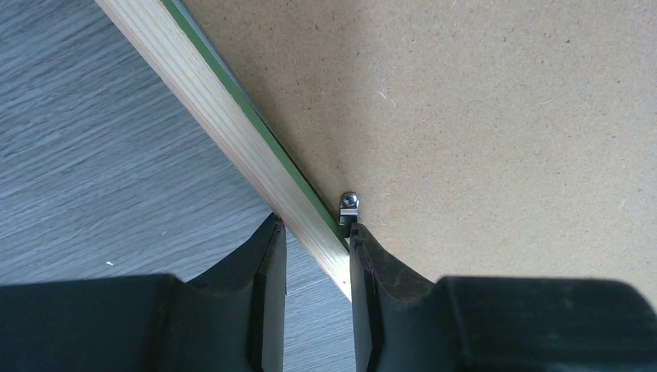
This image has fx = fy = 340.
### Estimate the distance from the camera to point (385, 204).
15.1 centimetres

### Could you check if point (375, 129) is closer to the camera than 20 centimetres? Yes or no?
yes

### please estimate depth for point (286, 81)
11.6 centimetres

### Which is closer to where the photo was taken from, point (239, 122) or point (318, 338)?
point (239, 122)

